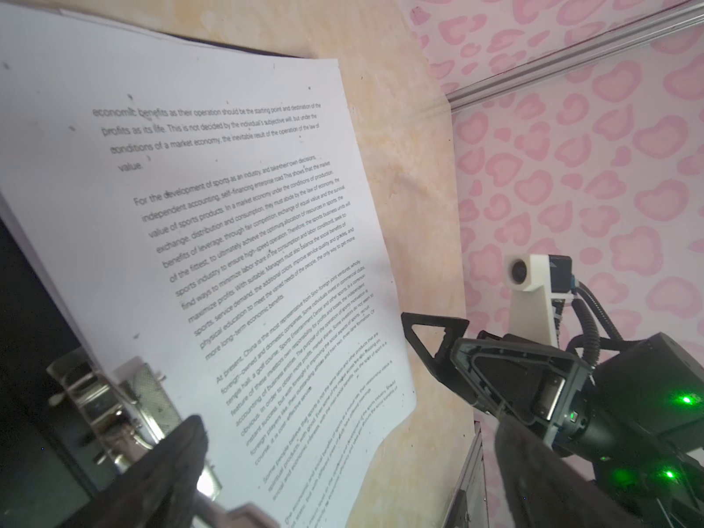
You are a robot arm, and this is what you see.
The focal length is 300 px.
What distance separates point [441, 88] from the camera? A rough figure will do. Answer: 62 cm
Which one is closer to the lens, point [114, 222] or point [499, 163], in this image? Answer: point [114, 222]
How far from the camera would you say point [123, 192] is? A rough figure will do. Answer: 12 cm
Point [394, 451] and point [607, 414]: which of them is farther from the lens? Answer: point [394, 451]
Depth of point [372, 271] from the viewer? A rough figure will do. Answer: 30 cm
